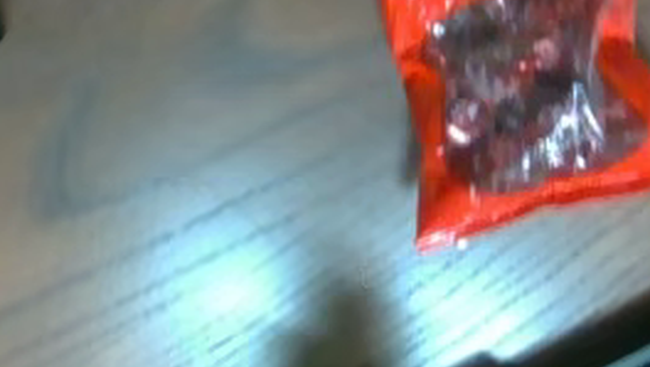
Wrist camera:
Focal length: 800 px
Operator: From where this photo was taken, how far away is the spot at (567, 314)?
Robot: 13.5 inches
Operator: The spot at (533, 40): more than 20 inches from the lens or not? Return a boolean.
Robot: false
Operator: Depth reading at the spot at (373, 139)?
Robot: 12.6 inches
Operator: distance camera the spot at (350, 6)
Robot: 11.9 inches
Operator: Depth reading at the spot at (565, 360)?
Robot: 13.8 inches
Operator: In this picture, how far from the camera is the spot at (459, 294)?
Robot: 13.5 inches
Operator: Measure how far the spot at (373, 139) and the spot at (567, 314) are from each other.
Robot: 4.5 inches
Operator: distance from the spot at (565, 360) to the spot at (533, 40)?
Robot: 6.0 inches
